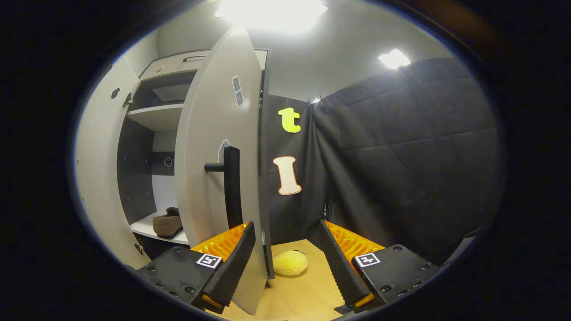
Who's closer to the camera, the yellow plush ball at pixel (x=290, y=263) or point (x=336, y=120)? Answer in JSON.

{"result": "yellow plush ball at pixel (x=290, y=263)"}

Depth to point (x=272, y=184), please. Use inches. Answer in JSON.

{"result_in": 39}

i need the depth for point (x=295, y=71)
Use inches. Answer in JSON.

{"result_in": 50}

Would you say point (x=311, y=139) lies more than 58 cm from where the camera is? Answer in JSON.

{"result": true}

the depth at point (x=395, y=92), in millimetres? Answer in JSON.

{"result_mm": 581}

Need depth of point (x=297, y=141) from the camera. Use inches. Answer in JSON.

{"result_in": 46}

